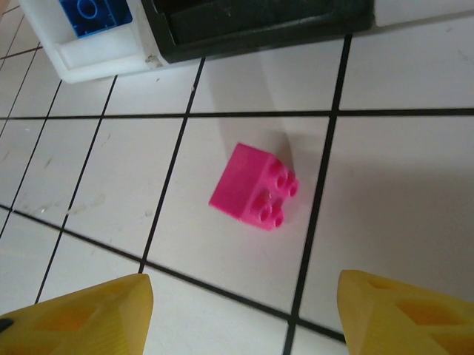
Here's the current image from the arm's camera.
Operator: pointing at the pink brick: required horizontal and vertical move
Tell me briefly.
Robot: It needs 0.6 centimetres right and 1.7 centimetres up.
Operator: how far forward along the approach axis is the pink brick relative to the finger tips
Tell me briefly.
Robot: 4.0 centimetres along the approach axis.
